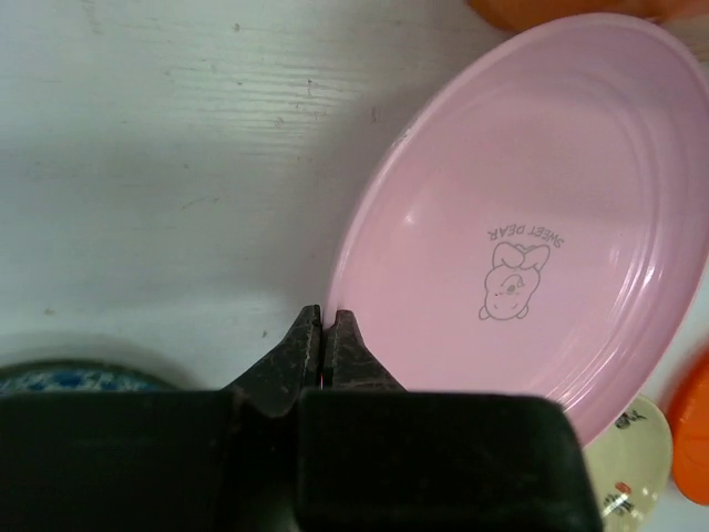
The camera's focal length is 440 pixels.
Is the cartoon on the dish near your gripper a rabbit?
No, the cartoon on the dish looks like a bear.
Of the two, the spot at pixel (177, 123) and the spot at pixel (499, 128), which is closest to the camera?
The spot at pixel (499, 128).
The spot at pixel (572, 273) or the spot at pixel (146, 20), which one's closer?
That would be the spot at pixel (146, 20).
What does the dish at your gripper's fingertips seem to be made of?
It seems to be made of smooth, glossy plastic.
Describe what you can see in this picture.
Your dark gripper is at the rim of a pink dish with a cartoon bear on it, over a scuffed white surface, with parts of orange, pale yellow-green and blue-patterned items around the edges.
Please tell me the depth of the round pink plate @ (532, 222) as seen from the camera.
That's 18.0 centimetres.
